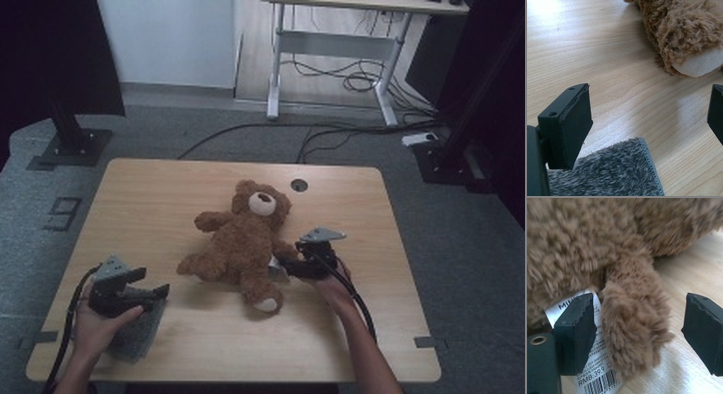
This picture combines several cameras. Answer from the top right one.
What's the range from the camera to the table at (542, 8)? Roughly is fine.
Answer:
11 in
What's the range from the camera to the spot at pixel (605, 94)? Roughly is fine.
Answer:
8 in
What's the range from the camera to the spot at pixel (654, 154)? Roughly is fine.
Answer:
6 in
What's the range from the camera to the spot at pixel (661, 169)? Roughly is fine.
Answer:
6 in
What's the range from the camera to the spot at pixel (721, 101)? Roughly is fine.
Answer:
4 in
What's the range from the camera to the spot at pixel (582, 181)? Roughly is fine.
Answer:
5 in
